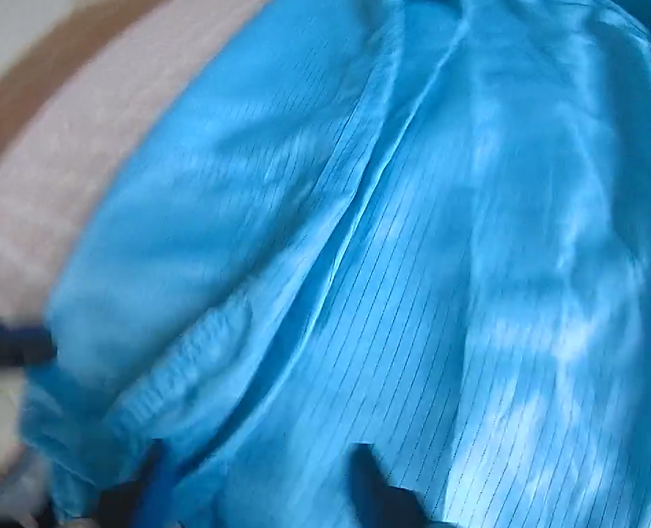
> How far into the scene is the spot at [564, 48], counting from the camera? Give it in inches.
Around 10.1 inches.
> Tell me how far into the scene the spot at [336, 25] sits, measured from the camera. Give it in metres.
It's roughly 0.305 metres from the lens.
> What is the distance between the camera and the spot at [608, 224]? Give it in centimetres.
About 17.8 centimetres from the camera.
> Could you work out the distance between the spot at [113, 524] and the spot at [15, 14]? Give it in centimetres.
288.3 centimetres
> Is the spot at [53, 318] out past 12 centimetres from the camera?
yes
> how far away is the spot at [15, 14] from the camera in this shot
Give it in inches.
It's about 67.4 inches away.
